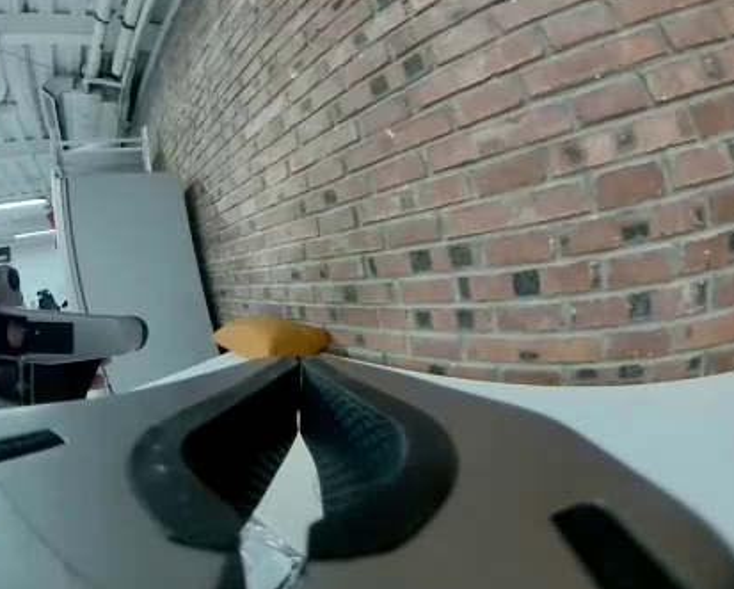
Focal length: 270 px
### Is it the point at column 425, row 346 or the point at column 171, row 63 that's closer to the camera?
point at column 425, row 346

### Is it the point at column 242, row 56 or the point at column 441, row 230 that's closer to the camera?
point at column 441, row 230

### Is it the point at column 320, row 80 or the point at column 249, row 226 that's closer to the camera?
point at column 320, row 80

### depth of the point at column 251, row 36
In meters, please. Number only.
0.532

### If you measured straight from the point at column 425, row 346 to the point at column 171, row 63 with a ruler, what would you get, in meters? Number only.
1.797

